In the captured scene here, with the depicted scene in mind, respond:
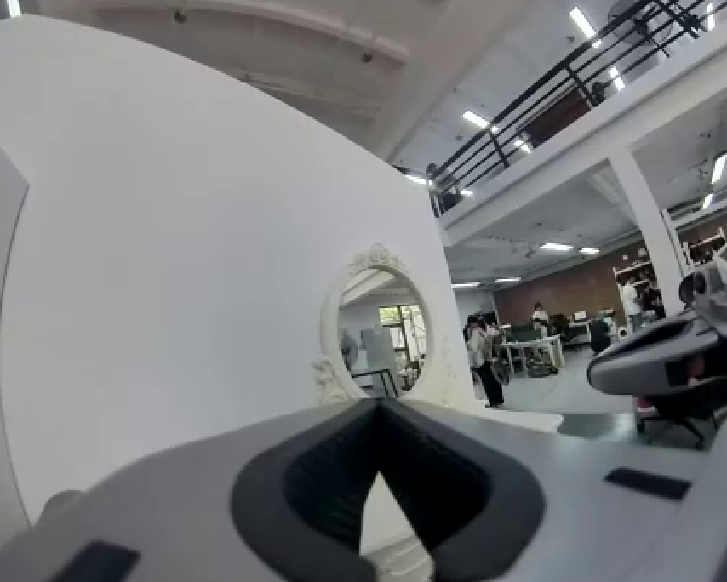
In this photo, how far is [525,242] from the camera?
4491 mm

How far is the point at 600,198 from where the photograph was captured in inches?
117.92

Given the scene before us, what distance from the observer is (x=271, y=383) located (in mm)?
849

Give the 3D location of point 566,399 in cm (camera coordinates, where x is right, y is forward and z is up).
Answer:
(309.9, 319.9, -171.8)

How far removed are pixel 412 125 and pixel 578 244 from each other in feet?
15.29

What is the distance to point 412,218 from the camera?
134.4cm

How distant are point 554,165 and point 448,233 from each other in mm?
1982

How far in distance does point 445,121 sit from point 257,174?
5083mm

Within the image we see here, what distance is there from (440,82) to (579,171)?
276.0 centimetres

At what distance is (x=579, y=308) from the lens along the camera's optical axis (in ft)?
18.49

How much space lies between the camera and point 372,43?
318.4 cm

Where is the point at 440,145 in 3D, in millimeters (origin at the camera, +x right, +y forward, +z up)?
(1717, 5146, 3282)

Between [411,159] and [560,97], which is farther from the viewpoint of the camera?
[411,159]

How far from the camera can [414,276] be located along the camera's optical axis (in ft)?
3.89

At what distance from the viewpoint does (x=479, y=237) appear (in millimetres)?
3875

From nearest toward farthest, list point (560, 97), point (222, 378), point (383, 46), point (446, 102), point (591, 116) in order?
point (222, 378)
point (591, 116)
point (560, 97)
point (383, 46)
point (446, 102)

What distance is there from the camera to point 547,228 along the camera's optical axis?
13.302 ft

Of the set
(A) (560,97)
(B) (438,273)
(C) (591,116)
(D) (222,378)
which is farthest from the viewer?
(A) (560,97)

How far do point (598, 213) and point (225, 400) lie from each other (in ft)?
18.80

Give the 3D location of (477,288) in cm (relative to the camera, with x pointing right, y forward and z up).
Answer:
(298.3, 638.1, 4.8)

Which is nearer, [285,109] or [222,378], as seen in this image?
[222,378]

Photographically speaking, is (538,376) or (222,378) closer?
(222,378)

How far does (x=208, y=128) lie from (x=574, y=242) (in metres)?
6.77
